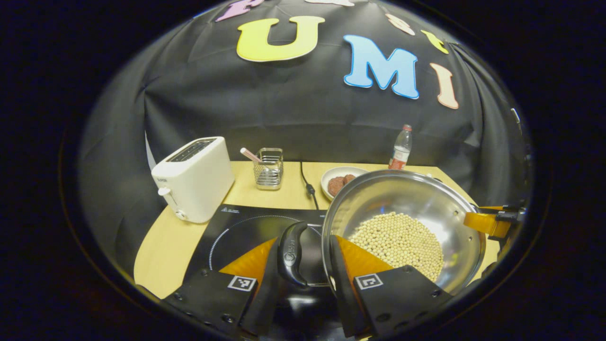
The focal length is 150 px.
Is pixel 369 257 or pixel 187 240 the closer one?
pixel 369 257

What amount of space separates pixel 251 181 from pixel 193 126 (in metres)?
0.397

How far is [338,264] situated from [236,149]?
0.620 m

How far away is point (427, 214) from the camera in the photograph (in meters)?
0.213

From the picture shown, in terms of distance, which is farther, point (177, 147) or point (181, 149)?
point (177, 147)

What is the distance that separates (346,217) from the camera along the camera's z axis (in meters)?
0.202

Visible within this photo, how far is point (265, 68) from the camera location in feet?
1.334

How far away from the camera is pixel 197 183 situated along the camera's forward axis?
0.285 m

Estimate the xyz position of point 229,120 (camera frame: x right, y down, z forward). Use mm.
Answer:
(-288, -240, 512)

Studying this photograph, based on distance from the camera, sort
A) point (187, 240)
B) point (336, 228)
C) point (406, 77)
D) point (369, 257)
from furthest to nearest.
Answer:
point (406, 77) > point (187, 240) > point (336, 228) > point (369, 257)

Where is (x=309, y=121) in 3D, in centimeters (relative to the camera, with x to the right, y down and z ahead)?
(2.4, -23.1, 54.4)

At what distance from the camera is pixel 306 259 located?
197 mm

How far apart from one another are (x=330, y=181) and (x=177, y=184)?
0.433m

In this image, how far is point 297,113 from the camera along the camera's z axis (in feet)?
1.722

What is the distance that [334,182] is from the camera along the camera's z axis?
48.1cm

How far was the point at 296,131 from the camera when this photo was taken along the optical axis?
0.565m

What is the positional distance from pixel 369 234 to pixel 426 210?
0.465 ft

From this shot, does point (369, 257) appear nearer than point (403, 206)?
Yes

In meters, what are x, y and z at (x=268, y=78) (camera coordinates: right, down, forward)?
(-0.124, -0.393, 0.433)

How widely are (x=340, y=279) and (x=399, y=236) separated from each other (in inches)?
7.27

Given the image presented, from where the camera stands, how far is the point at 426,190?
221mm

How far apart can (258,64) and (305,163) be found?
497mm

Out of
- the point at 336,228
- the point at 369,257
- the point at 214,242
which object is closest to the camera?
the point at 369,257
